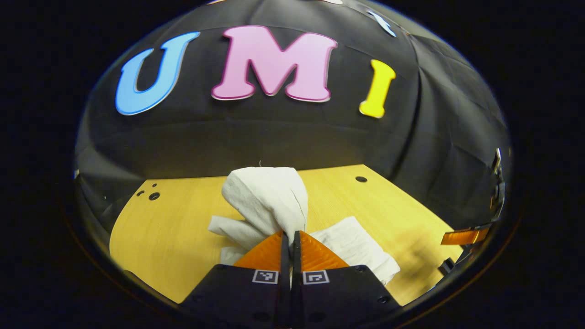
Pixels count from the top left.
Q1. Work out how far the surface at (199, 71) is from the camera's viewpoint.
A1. 24.7 cm

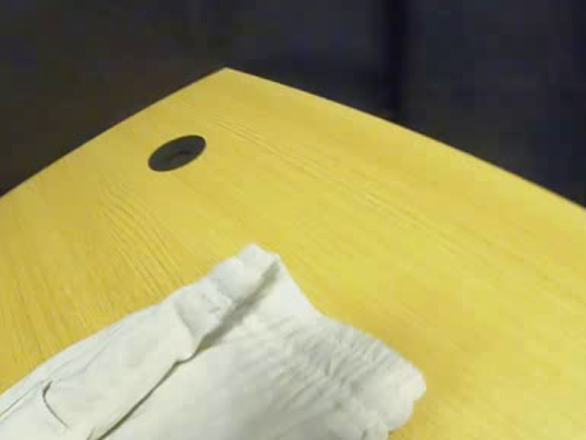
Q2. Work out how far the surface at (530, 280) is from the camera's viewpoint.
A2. 23.1 cm

